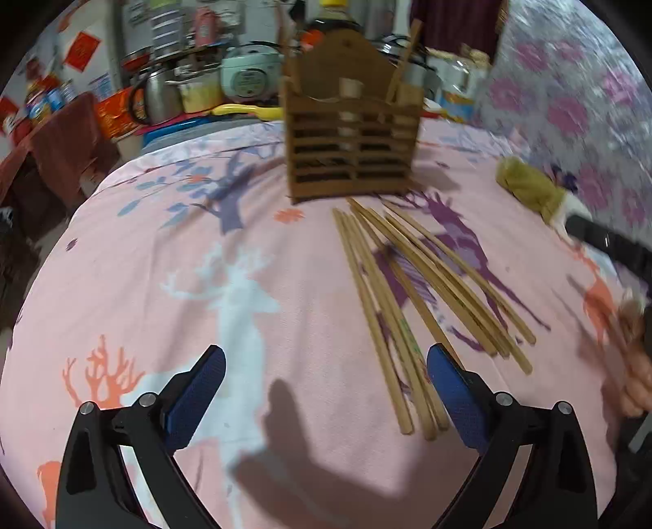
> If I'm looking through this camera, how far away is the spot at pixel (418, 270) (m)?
0.205 meters
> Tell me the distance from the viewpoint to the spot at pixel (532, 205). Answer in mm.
297 millimeters
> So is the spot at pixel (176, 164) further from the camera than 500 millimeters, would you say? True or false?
False
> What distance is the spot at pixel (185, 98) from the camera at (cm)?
60.8 centimeters
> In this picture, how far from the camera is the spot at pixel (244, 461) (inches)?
4.2 inches
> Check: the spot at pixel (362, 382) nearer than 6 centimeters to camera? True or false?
False
